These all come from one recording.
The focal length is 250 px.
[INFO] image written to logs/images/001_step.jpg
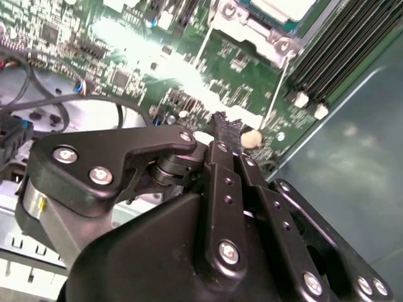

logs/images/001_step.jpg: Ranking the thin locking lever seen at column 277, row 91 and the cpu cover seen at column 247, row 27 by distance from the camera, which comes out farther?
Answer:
thin locking lever
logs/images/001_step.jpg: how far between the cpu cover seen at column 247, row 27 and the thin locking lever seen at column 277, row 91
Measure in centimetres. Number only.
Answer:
5.6
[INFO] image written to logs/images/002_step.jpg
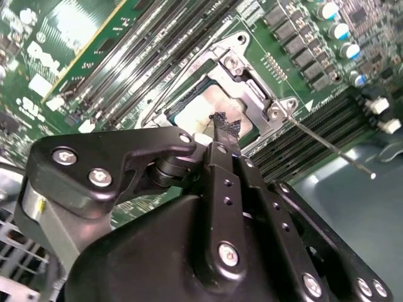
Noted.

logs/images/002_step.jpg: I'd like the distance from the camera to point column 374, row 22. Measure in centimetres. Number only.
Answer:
14.4
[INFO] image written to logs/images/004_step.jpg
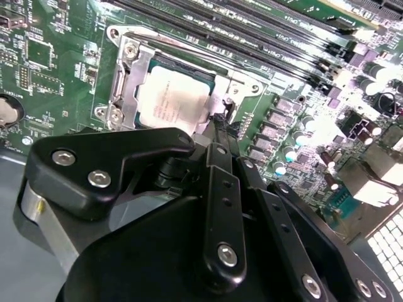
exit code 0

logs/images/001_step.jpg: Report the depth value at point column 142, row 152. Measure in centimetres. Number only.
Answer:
9.2
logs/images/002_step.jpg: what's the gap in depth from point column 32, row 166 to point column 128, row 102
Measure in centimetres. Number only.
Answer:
10.1
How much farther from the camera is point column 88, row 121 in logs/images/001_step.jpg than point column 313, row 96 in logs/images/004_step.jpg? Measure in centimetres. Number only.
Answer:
7.9
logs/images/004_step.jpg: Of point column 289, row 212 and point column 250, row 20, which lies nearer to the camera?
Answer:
point column 289, row 212
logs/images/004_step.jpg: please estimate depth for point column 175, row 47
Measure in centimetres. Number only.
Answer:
15.1
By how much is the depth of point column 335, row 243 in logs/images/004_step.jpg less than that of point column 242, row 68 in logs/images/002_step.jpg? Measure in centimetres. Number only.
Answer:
6.4
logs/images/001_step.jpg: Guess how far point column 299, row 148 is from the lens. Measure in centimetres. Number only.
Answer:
22.8
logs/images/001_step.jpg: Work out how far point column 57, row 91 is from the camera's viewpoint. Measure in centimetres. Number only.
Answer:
22.6
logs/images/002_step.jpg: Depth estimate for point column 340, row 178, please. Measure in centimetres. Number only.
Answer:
18.6
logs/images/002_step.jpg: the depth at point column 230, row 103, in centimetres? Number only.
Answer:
16.3
